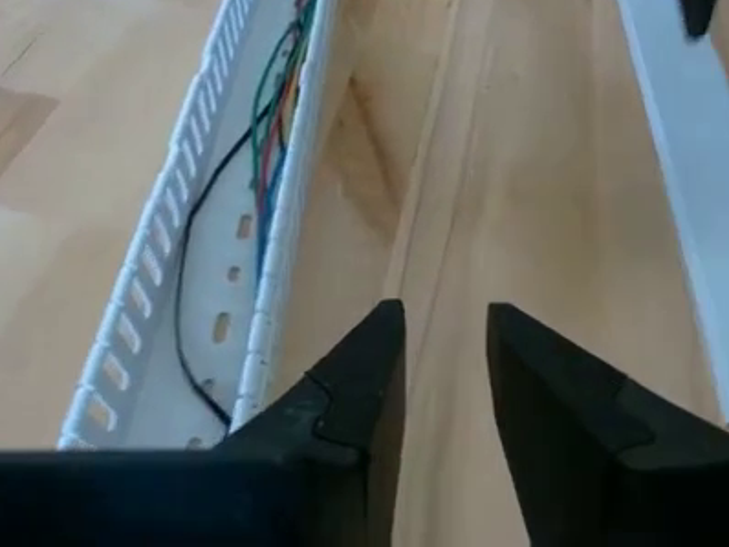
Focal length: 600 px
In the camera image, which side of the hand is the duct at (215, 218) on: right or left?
left

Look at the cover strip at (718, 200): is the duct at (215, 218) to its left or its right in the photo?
left

